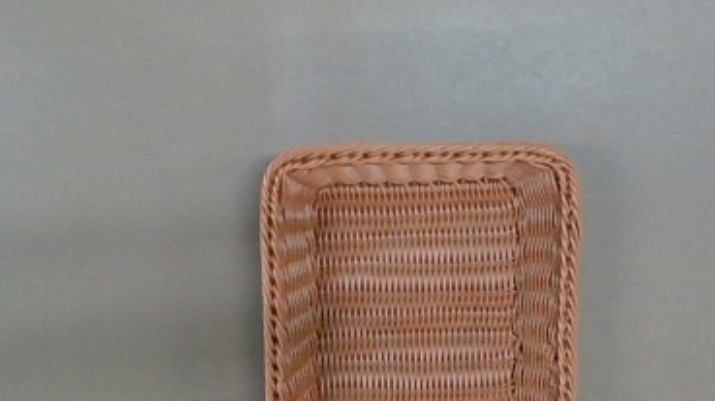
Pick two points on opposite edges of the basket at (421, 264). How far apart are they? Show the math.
Physical size: about 24.1 cm
Edge pixels: (266, 356), (574, 356)
Size in the image = 574 - 266 = 308 px
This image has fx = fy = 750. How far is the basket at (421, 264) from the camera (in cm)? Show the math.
Distance = focal length * physical size / size in the image = 750 * 24.1 / 308 = 58.7 cm
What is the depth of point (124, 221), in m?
0.619
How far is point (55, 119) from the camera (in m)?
0.609
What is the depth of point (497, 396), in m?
0.648
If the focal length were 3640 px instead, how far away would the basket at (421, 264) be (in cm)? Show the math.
Distance = focal length * physical size / size in the image = 3640 * 24.1 / 308 = 284.8 cm
